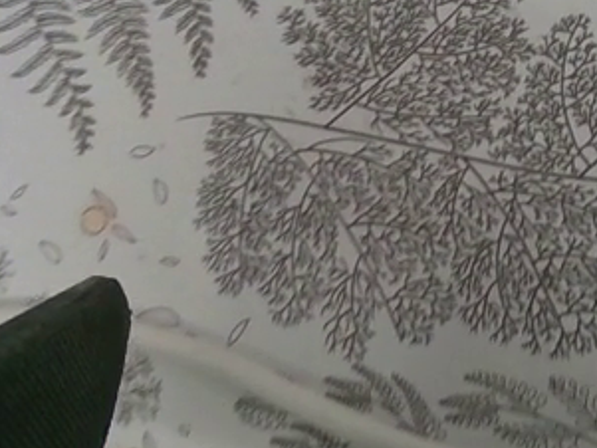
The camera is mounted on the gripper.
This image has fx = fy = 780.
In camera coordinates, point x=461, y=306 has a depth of 6.9 in.
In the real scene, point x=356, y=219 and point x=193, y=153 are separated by 1.8 in, point to point.
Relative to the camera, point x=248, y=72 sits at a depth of 7.9 in.
